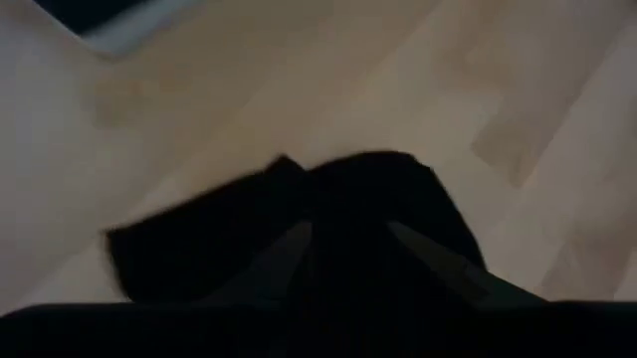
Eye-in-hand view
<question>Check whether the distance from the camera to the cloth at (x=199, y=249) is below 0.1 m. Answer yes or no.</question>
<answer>No</answer>
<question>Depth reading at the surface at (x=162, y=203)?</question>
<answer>About 0.180 m</answer>
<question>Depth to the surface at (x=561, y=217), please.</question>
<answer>About 0.212 m</answer>
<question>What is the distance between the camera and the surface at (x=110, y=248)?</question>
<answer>About 0.170 m</answer>
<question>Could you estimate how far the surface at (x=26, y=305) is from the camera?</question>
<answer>About 0.157 m</answer>
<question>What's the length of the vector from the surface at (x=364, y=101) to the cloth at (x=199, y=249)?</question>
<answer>About 0.138 m</answer>
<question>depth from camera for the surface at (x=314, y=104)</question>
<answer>About 0.211 m</answer>
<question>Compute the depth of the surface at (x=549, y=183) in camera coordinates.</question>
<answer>About 0.218 m</answer>
